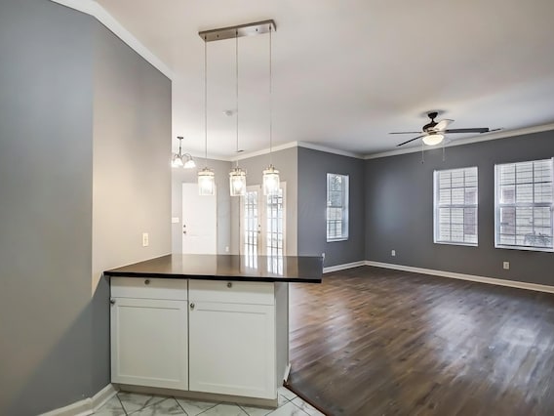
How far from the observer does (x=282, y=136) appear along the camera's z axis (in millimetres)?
5512

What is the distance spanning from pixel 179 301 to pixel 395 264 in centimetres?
590

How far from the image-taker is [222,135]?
541 centimetres

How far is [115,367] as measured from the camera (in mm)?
2082

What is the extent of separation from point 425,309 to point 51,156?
441cm

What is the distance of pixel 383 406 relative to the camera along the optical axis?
201 cm

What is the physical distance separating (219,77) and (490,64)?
2.66 metres

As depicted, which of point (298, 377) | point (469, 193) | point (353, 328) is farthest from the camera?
point (469, 193)

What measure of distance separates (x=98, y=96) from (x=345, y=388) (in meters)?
2.75

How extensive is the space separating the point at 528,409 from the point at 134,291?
9.18ft

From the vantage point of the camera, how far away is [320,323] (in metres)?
3.52

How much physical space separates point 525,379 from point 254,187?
5.54m

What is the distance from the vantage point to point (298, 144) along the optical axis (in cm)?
592

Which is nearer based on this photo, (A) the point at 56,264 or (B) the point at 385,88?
(A) the point at 56,264

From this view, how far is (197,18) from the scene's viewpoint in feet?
6.97

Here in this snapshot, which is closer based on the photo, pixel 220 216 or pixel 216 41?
pixel 216 41

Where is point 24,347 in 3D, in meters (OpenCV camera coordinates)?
(-1.48, 0.82, 1.73)

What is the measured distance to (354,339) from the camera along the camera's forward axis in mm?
3072

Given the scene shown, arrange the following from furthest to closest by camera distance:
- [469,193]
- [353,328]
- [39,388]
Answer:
[469,193], [353,328], [39,388]

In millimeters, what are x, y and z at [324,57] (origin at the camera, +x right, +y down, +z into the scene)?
(428, -1366, 2664)

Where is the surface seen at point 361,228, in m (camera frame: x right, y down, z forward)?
(2.09, 0.52, 7.29)

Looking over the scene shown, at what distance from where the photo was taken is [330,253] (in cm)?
648

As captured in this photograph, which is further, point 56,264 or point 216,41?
point 216,41
